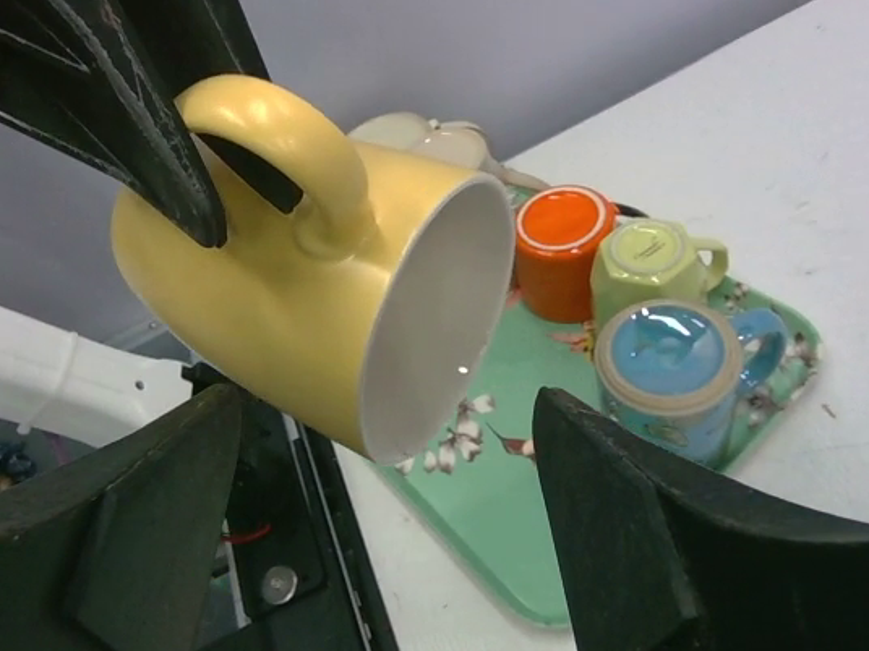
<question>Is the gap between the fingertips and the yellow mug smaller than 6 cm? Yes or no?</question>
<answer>yes</answer>
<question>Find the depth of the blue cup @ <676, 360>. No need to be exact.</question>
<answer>roughly 37 cm</answer>
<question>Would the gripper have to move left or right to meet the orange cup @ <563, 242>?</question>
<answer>right</answer>
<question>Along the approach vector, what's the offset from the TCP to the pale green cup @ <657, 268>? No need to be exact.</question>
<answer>roughly 21 cm</answer>
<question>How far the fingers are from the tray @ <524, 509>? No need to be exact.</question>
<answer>roughly 35 cm</answer>
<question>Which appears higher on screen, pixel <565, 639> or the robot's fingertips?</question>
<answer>the robot's fingertips</answer>
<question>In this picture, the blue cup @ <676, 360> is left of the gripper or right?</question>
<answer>right</answer>
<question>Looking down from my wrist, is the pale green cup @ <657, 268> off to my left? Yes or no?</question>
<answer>no</answer>
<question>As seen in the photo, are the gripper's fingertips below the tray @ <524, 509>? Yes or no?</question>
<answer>no</answer>
